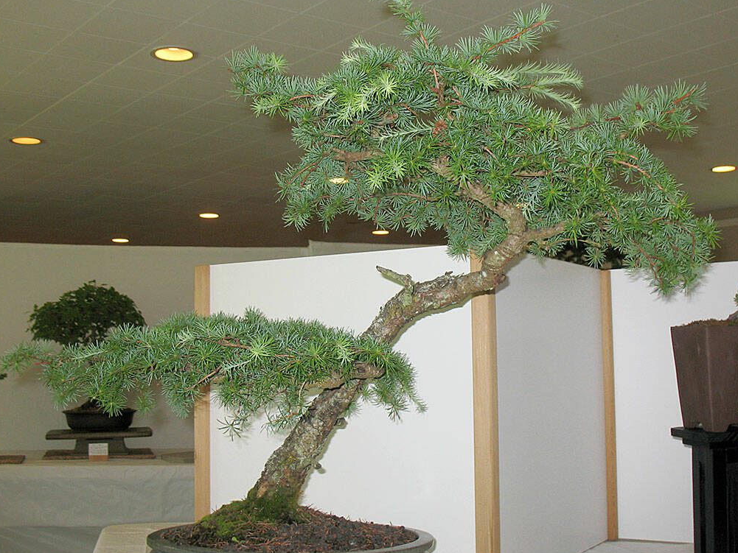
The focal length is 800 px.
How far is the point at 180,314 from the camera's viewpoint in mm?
851

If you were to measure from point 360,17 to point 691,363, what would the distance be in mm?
1406

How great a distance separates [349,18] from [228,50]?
503 millimetres

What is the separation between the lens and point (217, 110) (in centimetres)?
336

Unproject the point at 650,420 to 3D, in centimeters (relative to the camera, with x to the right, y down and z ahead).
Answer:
(69, 35, 195)

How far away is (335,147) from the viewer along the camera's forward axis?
2.83 ft

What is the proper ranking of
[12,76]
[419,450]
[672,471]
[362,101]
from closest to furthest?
[362,101], [419,450], [672,471], [12,76]

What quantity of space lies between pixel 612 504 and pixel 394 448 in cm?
69

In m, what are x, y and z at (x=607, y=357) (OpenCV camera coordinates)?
(0.60, 0.20, 2.01)

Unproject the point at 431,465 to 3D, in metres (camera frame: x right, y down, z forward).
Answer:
(0.12, 0.37, 1.57)

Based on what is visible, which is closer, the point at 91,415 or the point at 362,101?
the point at 362,101

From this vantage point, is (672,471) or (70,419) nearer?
(672,471)

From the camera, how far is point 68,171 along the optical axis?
4.39 meters

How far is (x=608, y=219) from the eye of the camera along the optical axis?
818 mm

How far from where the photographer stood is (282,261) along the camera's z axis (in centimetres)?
178

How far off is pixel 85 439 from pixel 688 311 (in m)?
2.59

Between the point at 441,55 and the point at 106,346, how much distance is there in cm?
44

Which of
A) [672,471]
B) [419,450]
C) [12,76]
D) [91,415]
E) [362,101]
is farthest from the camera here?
[91,415]

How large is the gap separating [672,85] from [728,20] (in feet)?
1.91

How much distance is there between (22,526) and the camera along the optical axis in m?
3.09

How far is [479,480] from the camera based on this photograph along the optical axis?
1.51 m

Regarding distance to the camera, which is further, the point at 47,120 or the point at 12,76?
the point at 47,120

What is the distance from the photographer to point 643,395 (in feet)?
6.43
